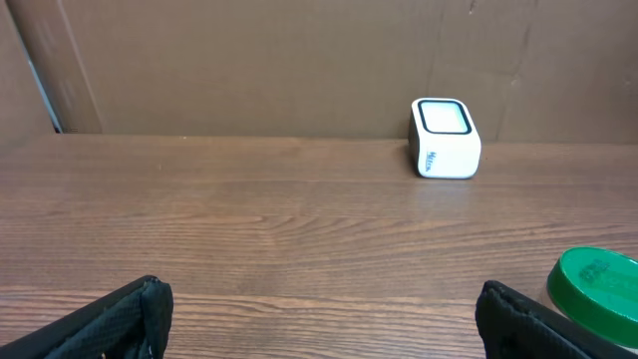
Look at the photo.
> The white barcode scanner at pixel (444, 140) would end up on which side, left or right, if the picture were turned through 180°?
left
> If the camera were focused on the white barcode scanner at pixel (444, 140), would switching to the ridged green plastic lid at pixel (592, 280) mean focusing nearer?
yes
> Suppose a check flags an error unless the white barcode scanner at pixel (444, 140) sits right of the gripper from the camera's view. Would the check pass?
yes
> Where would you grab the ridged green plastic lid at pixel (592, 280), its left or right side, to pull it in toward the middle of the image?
left
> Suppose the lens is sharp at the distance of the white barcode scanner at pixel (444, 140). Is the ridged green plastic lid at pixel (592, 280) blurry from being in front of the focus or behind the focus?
in front of the focus
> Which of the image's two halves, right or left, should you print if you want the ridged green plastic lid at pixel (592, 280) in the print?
right
